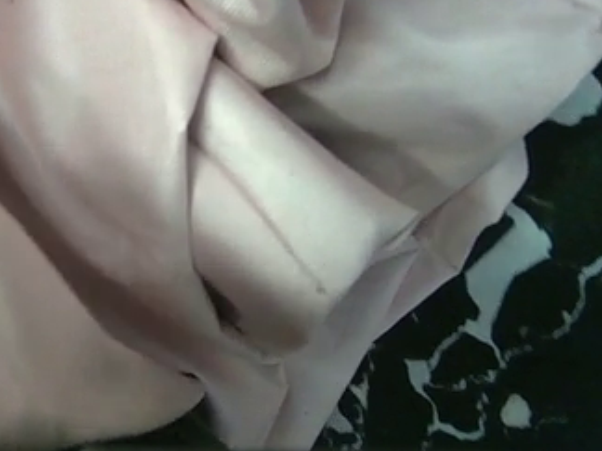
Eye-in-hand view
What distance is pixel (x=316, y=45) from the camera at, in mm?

89 mm.

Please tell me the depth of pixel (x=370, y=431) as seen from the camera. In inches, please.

5.0 in.

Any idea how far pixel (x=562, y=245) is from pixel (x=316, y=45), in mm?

42 mm.

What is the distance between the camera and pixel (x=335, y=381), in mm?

110 mm.

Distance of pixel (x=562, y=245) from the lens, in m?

0.108 m.

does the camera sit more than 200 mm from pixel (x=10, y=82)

No.

